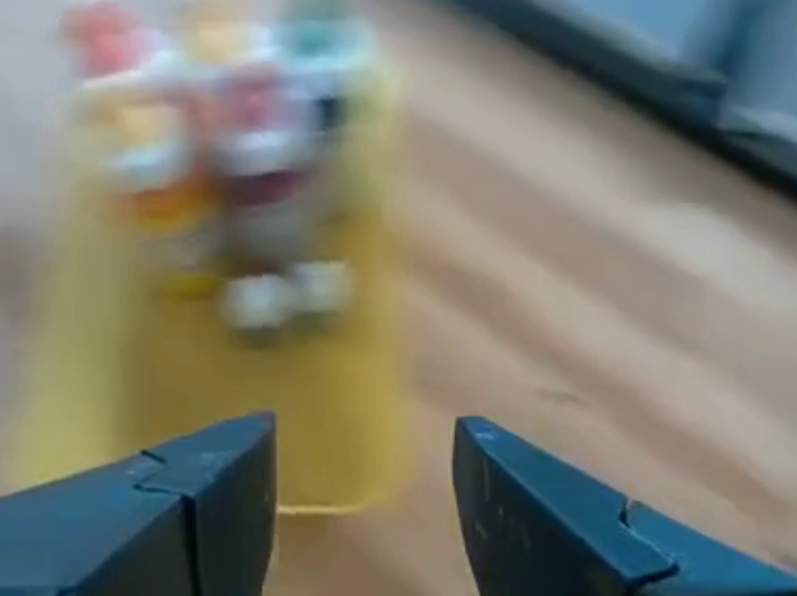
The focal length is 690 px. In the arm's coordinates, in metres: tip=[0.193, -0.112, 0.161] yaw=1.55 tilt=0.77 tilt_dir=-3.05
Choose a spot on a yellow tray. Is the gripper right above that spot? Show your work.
Yellow tray: at (142, 373)
Spot straight below the gripper: (381, 550)
Error right in the image ~ -0.105 m
Error up in the image ~ 0.076 m
Image right, in the arm's axes = (cos(yaw), sin(yaw)) = (cos(1.55), sin(1.55)) = (0.021, 1.000)
Image up, in the arm's axes = (-sin(yaw), cos(yaw)) = (-1.000, 0.021)
Move = error right * image right + error up * image up = -0.105 * (0.021, 1.000) + 0.076 * (-1.000, 0.021) = (-0.078, -0.103) m
New position = tip + move = (0.193, -0.112) + (-0.078, -0.103) = (0.115, -0.215) m
Distance to move = sqrt((-0.078)**2 + (-0.103)**2) = 0.129 m
Lined up (within 0.02 m)? 0.129 >= 0.02, so no
